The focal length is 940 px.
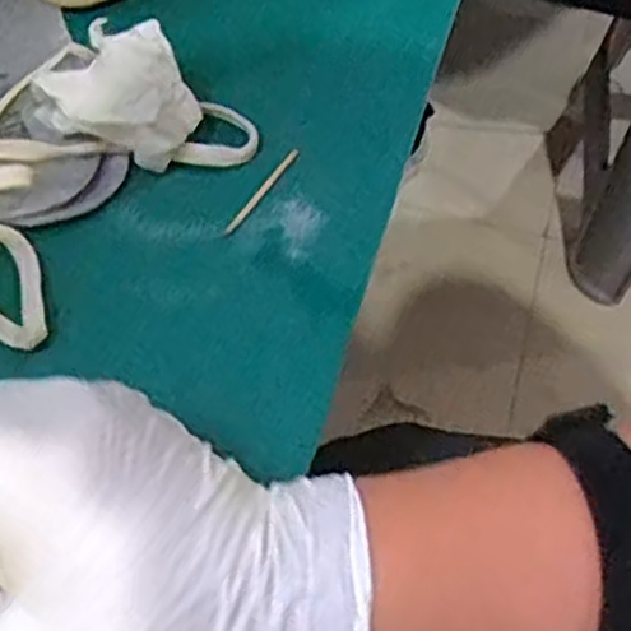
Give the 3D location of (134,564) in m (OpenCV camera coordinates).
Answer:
(-0.047, 0.064, 0.261)

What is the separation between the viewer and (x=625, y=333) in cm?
118.8

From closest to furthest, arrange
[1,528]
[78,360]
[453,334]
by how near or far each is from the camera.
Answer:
1. [1,528]
2. [78,360]
3. [453,334]

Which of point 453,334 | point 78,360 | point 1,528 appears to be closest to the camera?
point 1,528

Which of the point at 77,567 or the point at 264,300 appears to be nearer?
the point at 77,567

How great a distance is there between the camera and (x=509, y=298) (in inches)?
47.56

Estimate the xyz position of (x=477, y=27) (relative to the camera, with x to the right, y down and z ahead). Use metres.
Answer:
(0.235, -0.417, 1.306)

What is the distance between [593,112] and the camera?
1340 mm

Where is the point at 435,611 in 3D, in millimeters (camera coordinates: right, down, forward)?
(35, 85, 282)

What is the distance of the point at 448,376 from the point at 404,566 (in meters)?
0.886

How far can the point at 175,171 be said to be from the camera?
0.405 meters

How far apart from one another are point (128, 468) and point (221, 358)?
0.326 ft

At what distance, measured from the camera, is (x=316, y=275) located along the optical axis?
0.378 m

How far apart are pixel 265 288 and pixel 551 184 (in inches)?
37.90

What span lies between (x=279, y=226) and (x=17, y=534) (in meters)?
0.174

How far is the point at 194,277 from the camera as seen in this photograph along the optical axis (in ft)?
1.259

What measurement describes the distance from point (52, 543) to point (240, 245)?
0.162 metres

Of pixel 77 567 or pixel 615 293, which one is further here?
pixel 615 293

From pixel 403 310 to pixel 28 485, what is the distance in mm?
937

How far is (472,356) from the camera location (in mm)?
1178

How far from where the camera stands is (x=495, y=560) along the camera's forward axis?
0.283 metres

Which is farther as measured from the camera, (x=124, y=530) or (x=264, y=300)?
(x=264, y=300)

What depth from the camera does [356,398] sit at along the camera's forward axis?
108.5 cm
